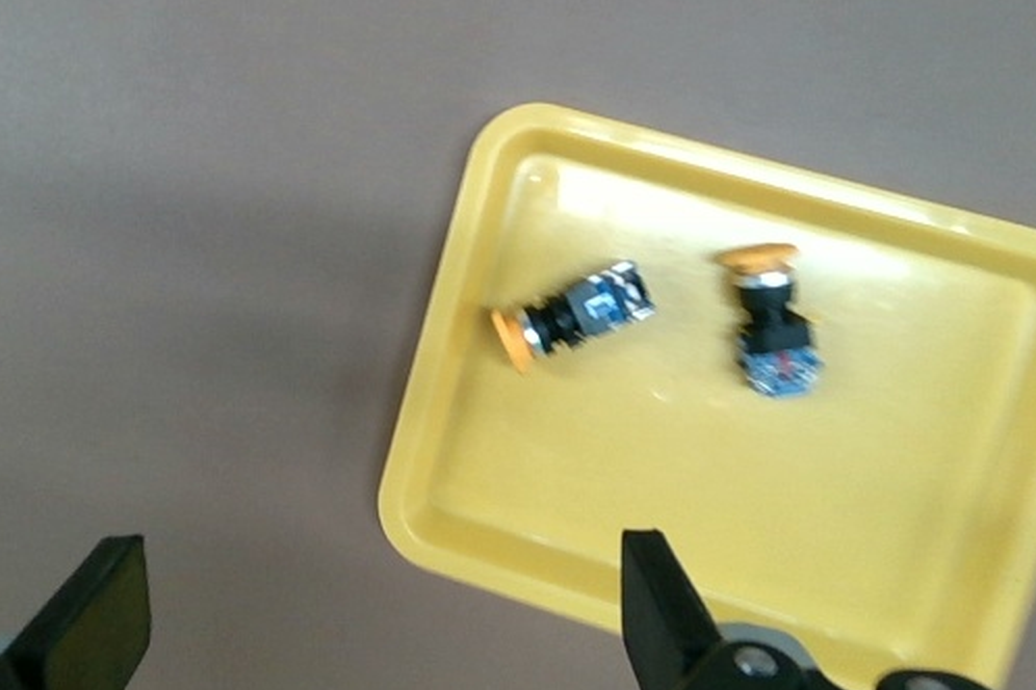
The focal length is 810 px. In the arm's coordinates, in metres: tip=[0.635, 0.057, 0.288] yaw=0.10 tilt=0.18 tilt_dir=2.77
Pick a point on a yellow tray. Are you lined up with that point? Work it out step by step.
Yellow tray: pixel (874, 518)
Spot straight below the gripper: (499, 339)
Gap right in the image ≈ 0.203 m
Gap up in the image ≈ -0.099 m
Image right, in the arm's axes = (cos(yaw), sin(yaw)) = (cos(0.10), sin(0.10)) = (0.995, 0.100)
Image up, in the arm's axes = (-sin(yaw), cos(yaw)) = (-0.100, 0.995)
Move = gap right · image right + gap up · image up = 0.203 · (0.995, 0.100) + (-0.099) · (-0.100, 0.995) = (0.212, -0.078) m
New position = tip + move = (0.635, 0.057) + (0.212, -0.078) = (0.847, -0.021) m
Distance to move = √(0.212² + (-0.078)²) = 0.226 m
Lined up (within 0.02 m)? 0.226 ≥ 0.02, so no
